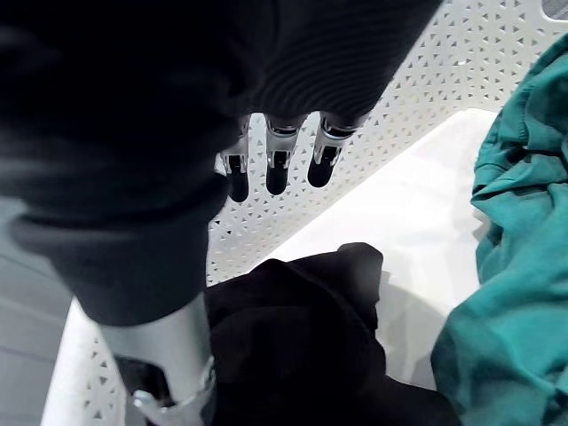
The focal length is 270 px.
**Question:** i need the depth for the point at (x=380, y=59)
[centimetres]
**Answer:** Roughly 6.6 centimetres

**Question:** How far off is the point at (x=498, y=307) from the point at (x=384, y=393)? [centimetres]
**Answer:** Roughly 8.2 centimetres

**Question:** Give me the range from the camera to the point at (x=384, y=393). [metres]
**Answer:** Roughly 0.165 metres

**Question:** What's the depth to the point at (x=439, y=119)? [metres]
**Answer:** Roughly 0.275 metres

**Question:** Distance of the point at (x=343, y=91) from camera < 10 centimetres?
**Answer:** Yes

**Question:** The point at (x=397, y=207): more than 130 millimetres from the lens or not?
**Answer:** Yes

